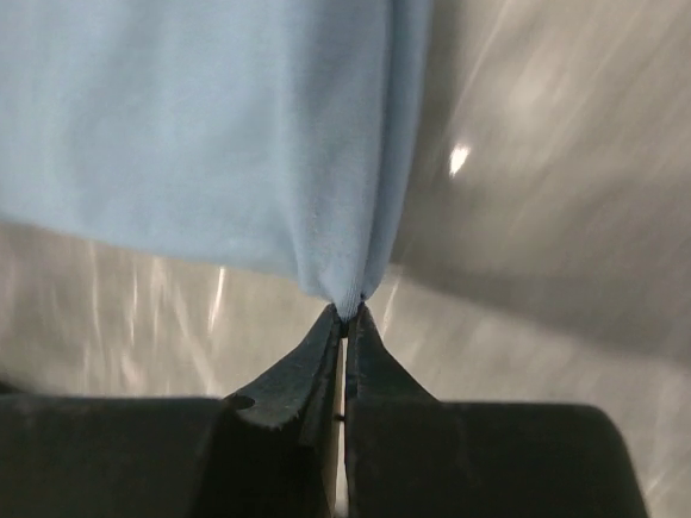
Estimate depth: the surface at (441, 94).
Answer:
approx. 13.1 centimetres
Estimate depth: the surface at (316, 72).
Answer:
approx. 13.1 centimetres
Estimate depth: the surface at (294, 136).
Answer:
approx. 14.1 centimetres
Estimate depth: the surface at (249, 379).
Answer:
approx. 23.9 centimetres
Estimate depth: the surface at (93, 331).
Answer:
approx. 29.5 centimetres
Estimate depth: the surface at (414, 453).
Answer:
approx. 3.1 centimetres
